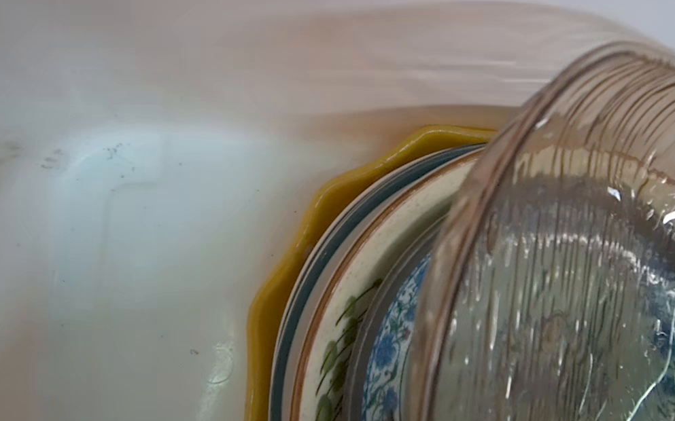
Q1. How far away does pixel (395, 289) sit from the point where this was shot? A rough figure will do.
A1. About 6 inches.

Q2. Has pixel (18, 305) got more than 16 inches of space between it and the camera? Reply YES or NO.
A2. NO.

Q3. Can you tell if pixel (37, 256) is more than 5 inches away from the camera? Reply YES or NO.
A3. YES.

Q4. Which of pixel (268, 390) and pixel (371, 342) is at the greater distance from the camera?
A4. Pixel (268, 390).

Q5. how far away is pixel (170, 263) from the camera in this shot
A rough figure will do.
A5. About 8 inches.

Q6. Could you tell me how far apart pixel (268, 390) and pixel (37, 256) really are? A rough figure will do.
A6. About 4 inches.

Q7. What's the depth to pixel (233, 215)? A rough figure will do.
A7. About 8 inches.

